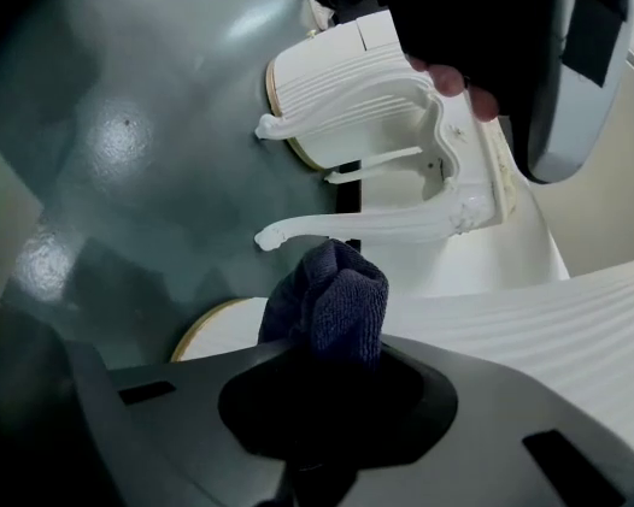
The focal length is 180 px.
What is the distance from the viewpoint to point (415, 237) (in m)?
0.200

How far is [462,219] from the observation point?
17.1 cm

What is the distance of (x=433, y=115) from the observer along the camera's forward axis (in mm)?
184

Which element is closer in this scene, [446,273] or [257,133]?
[257,133]

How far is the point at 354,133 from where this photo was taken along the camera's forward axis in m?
0.346

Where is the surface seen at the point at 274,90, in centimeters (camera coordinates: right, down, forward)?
(-10.0, -33.2, 29.6)

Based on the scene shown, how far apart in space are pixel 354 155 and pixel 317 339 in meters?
0.455

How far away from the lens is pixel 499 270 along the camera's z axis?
1.219ft

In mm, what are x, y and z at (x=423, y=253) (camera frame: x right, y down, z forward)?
(330, 3, 505)

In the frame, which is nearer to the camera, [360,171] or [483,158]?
[483,158]

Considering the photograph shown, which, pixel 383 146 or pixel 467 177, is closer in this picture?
pixel 467 177

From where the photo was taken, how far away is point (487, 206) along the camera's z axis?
0.159 m

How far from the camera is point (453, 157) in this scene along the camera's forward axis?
0.563 ft

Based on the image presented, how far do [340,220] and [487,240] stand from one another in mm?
512

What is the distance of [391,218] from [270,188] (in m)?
0.245

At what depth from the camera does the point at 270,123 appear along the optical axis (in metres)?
0.282

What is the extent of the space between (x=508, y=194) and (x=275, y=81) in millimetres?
458

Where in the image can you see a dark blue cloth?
(332,298)
